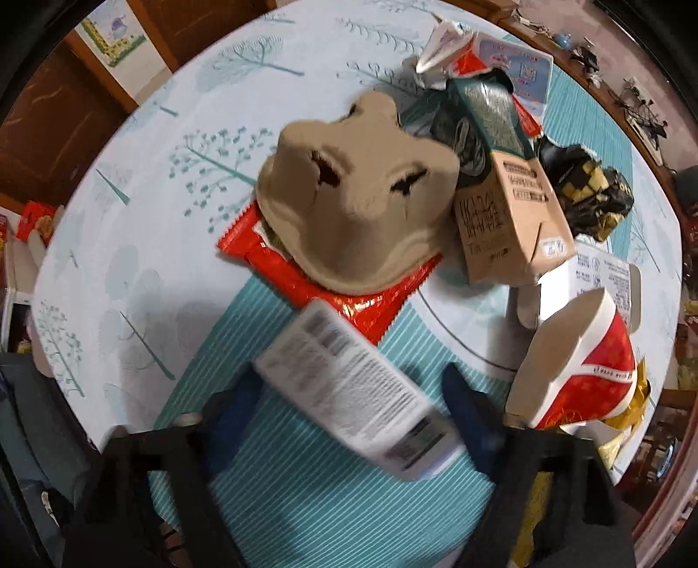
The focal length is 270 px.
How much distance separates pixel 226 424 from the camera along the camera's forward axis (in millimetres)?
73

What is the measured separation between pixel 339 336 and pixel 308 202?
61 mm

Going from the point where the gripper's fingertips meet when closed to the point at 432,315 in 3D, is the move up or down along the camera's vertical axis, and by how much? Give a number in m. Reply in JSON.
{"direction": "up", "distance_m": 0.025}

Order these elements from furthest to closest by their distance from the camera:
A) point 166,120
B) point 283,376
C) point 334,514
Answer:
point 166,120
point 334,514
point 283,376

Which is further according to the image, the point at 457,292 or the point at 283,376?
the point at 457,292

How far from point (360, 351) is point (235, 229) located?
0.320 ft

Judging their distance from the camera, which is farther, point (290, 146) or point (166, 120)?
point (166, 120)

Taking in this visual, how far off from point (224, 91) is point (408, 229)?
188mm

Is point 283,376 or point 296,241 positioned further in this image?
point 296,241

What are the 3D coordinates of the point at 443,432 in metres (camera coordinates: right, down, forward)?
(0.037, 0.053, 0.089)

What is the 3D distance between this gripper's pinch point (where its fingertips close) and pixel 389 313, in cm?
3.3

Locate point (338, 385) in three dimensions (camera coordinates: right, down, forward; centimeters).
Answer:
(-0.3, 3.0, 8.5)

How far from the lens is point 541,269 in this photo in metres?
0.087

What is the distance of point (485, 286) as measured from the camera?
0.134m

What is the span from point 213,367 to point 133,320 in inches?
2.73

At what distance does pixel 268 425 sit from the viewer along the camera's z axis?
0.417 feet

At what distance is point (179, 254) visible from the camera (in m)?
0.137

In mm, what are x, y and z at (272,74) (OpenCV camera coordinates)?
(-60, -177, 154)

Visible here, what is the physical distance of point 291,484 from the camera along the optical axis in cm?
12.3

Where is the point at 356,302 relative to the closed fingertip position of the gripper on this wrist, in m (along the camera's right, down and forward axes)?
(0.004, -0.031, 0.000)

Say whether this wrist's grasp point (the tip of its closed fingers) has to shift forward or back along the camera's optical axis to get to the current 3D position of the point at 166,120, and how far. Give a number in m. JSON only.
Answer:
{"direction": "forward", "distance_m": 0.020}

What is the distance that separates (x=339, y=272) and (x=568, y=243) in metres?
0.105

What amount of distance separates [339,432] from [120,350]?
15.9 centimetres

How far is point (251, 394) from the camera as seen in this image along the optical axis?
0.088 metres

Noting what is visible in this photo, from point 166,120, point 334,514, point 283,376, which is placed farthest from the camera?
point 166,120

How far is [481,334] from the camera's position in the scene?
13.2cm

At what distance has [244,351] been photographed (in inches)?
5.17
